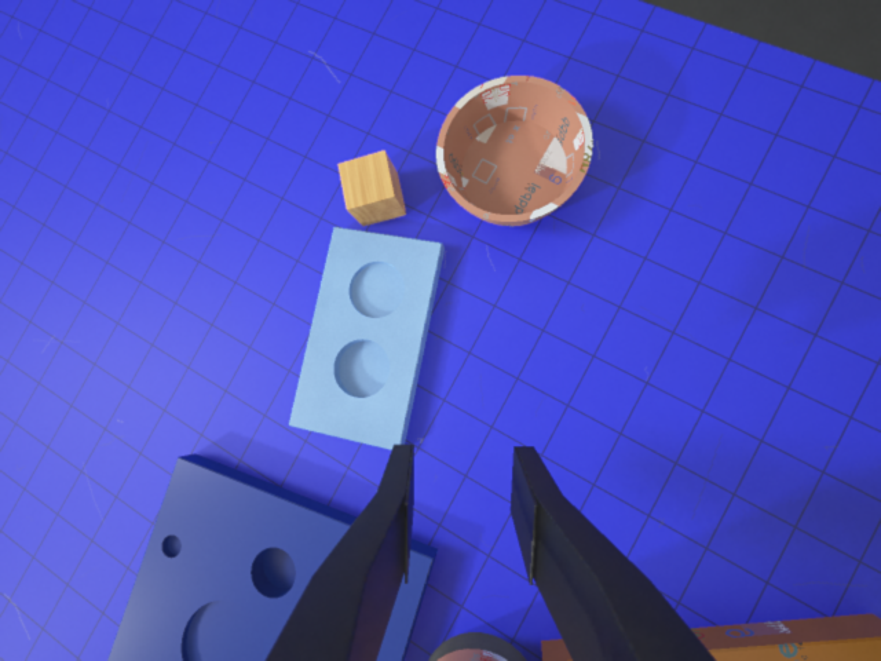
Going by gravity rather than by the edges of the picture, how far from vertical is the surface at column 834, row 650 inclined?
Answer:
Approximately 89 degrees
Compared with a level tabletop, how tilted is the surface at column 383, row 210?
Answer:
Approximately 90 degrees
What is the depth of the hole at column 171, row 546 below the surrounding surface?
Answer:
Approximately 0.4 cm
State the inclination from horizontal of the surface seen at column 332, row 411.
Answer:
Approximately 0 degrees
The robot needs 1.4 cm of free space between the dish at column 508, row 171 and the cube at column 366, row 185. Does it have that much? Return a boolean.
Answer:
True
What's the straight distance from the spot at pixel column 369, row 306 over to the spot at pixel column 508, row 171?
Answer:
Approximately 9.8 cm
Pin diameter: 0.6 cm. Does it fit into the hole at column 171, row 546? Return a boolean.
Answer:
True
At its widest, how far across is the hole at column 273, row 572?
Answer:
Approximately 2.3 cm
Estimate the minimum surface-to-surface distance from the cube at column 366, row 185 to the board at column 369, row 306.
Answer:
Approximately 0.5 cm
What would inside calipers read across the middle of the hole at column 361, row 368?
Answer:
Approximately 2.9 cm
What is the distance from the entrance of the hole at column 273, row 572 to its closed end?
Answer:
Approximately 1.1 cm
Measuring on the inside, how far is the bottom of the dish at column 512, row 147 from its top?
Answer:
Approximately 2.3 cm
